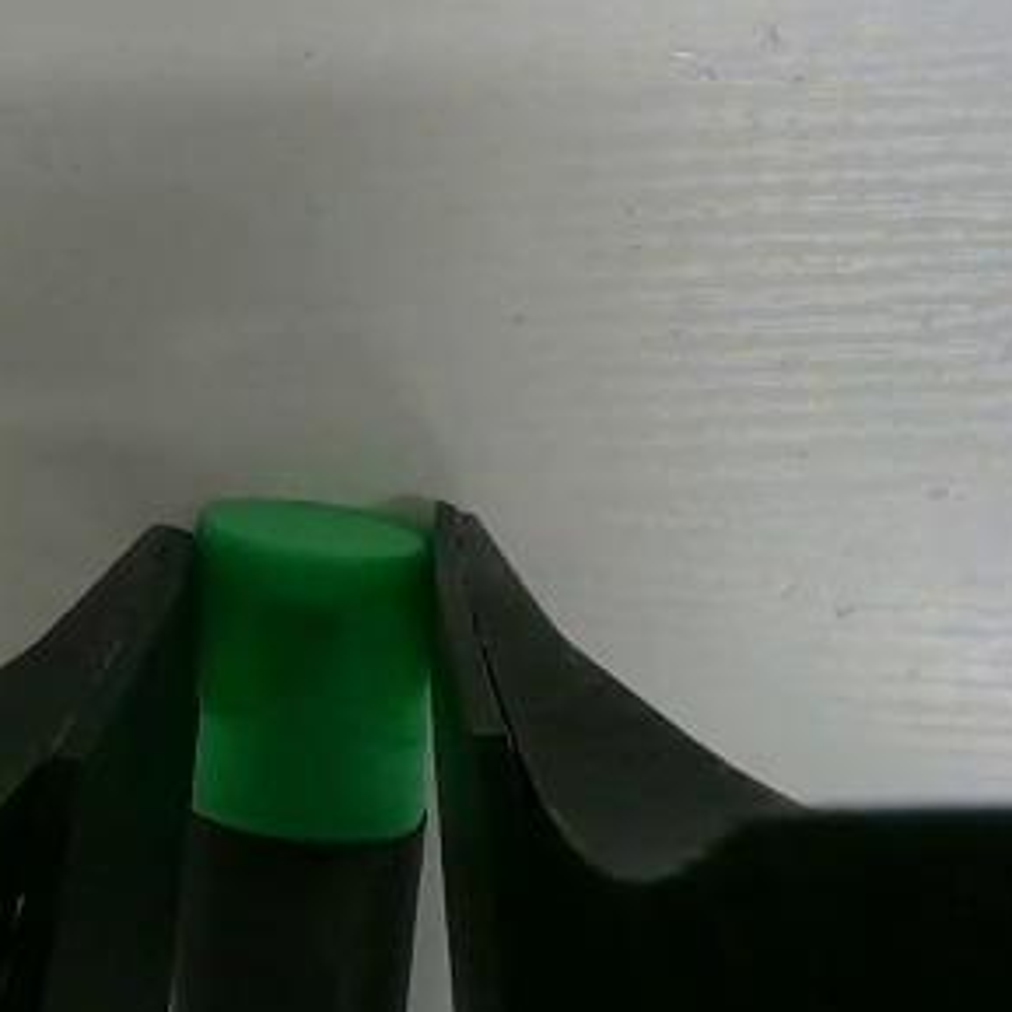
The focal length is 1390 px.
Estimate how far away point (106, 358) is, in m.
0.15
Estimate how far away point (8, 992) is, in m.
0.07
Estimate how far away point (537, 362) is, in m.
0.15
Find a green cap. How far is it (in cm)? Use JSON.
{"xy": [309, 590], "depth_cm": 13.6}
